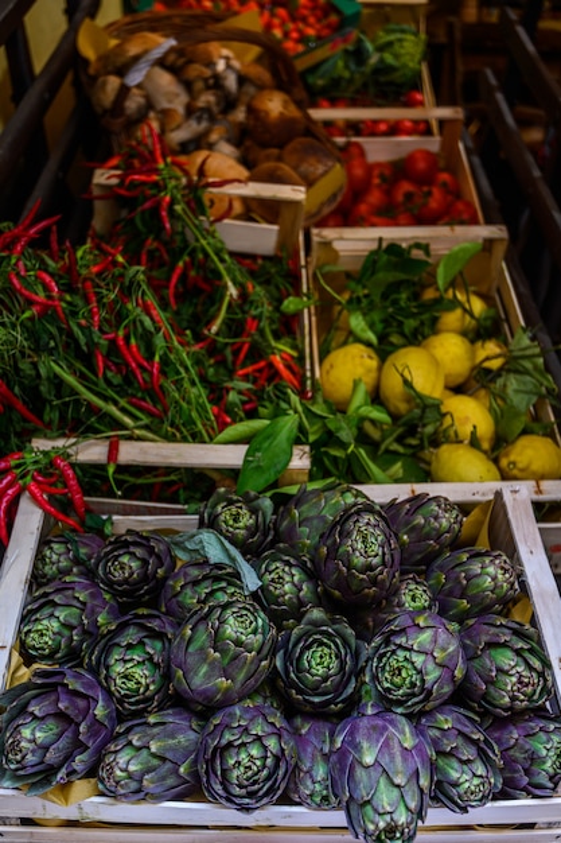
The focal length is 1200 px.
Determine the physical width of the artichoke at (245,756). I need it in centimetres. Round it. 8 cm
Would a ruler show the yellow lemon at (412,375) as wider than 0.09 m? no
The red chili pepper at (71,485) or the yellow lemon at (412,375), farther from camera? the yellow lemon
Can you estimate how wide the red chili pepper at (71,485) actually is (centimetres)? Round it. 1 cm
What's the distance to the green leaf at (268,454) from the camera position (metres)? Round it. 1.11 m
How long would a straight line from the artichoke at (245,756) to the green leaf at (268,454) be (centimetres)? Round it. 31 cm
